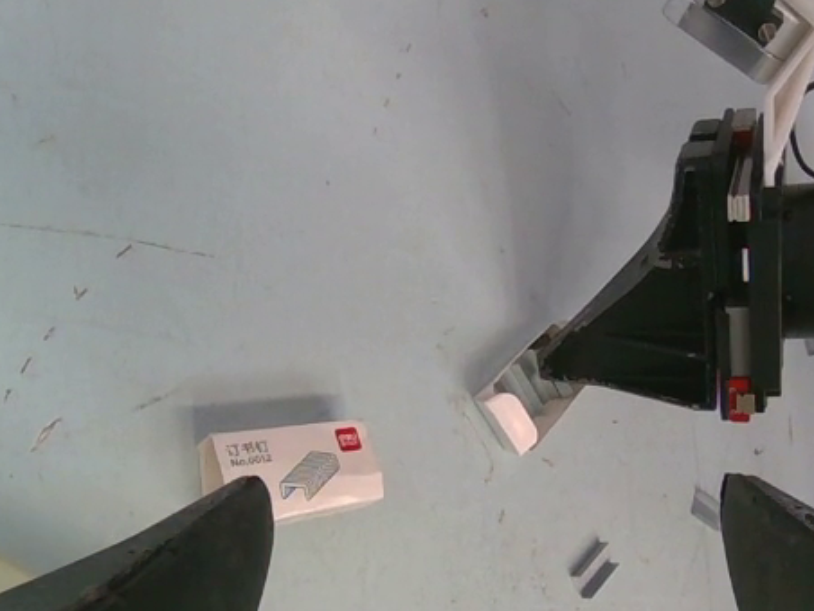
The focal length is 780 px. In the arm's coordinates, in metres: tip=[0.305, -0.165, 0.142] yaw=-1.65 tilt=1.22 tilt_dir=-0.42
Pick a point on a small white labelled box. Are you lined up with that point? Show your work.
Small white labelled box: pixel (316, 465)
Spot straight below the gripper: (213, 523)
Error right in the image ≈ 0.024 m
Error up in the image ≈ 0.018 m
Image right, in the arm's axes = (cos(yaw), sin(yaw)) = (cos(-1.65), sin(-1.65)) = (-0.079, -0.997)
Image up, in the arm's axes = (-sin(yaw), cos(yaw)) = (0.997, -0.079)
Move = error right · image right + error up · image up = 0.024 · (-0.079, -0.997) + 0.018 · (0.997, -0.079) = (0.016, -0.025) m
Target = tip + move = (0.305, -0.165) + (0.016, -0.025) = (0.321, -0.190) m
Distance to move = √(0.016² + (-0.025)²) = 0.030 m
Lined up (within 0.02 m)? 0.030 ≥ 0.02, so no
